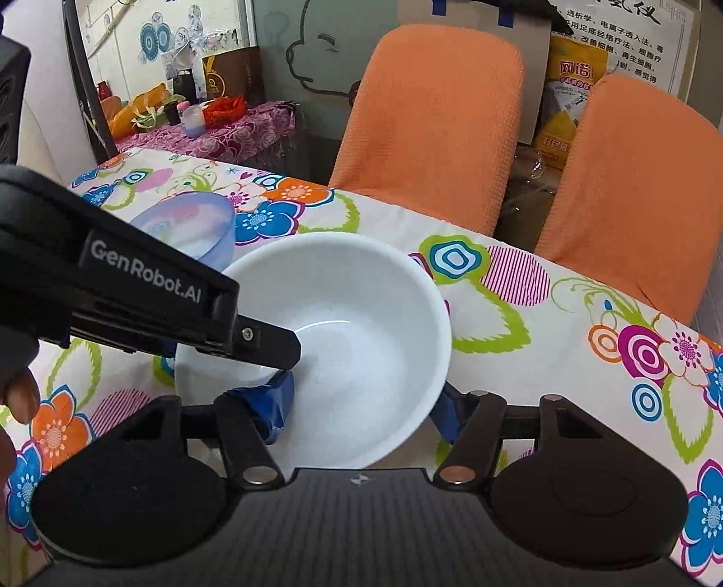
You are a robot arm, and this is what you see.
Question: Can you tell how far pixel 299,162 is from the camera?
Answer: It's 147.5 cm away.

Question: how far pixel 215,291 from pixel 455,123
Answer: I get 61.2 cm.

Question: From the camera, how far is pixel 313,216?
Answer: It's about 27.9 cm away.

